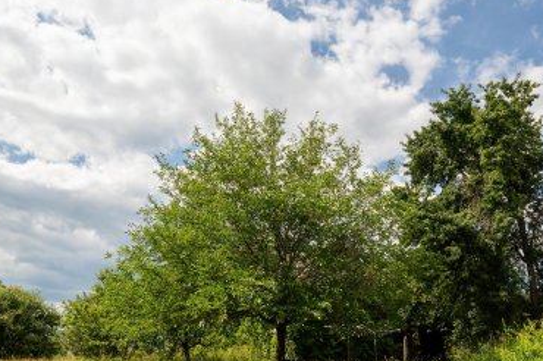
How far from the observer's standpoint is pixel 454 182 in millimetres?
23209

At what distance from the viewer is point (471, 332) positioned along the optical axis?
20835mm

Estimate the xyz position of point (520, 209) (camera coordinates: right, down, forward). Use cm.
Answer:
(1178, 136, 1996)

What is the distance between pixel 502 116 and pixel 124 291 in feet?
62.1

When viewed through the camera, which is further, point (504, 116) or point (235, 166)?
point (504, 116)

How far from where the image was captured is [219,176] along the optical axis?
13140 millimetres

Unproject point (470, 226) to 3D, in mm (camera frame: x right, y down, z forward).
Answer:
(9476, 2215, 20228)

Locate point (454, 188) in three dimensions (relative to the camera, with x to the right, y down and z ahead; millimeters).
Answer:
(9516, 444, 22296)

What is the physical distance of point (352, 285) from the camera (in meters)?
12.6

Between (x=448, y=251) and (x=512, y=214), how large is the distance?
11.0ft

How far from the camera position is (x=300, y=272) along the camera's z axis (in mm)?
12829

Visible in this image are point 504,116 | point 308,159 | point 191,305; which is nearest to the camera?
point 191,305

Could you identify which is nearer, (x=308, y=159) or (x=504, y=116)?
(x=308, y=159)

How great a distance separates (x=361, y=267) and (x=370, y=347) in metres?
14.0

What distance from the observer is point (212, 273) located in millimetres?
11815

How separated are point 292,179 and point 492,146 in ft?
45.5

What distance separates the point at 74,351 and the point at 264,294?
22152mm

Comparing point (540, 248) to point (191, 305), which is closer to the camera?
point (191, 305)

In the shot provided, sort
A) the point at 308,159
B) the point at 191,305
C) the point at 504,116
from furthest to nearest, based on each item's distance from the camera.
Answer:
the point at 504,116 → the point at 308,159 → the point at 191,305

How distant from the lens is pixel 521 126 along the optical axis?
70.7ft

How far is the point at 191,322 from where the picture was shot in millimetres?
12695

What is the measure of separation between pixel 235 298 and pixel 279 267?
1.47 m

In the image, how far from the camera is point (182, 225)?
1369 cm
